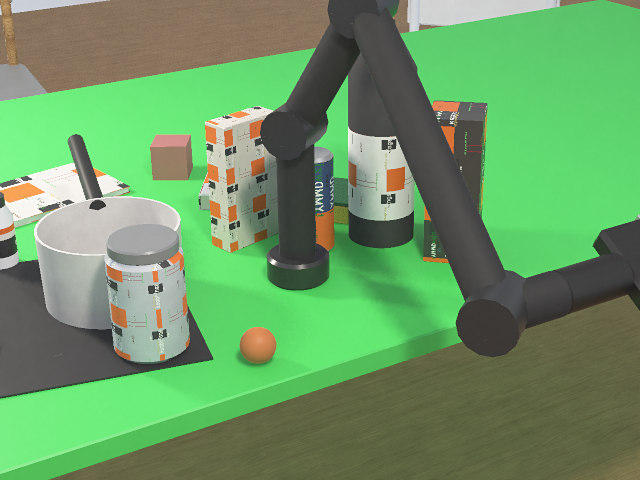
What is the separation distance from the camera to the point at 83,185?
1.41m

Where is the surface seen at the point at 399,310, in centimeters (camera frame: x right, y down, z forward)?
(9.4, 8.3, 130.2)

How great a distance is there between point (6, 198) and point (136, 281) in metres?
0.54

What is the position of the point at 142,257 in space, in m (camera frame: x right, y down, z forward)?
(-0.183, 0.018, 1.139)

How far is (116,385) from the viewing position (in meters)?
1.16

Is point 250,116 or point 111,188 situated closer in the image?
point 250,116

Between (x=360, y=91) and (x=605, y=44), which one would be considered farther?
(x=605, y=44)

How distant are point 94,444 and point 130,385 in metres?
0.10

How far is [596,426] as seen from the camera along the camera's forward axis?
2259 millimetres

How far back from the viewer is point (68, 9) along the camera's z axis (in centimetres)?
571.5

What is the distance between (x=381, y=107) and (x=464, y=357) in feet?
4.08

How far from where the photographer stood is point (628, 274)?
106.6 centimetres

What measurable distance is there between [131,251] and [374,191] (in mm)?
395

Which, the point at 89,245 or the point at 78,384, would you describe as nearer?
the point at 78,384

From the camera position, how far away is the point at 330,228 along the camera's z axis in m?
1.43

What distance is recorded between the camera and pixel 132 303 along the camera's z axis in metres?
1.16

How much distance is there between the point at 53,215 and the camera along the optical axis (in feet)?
4.38
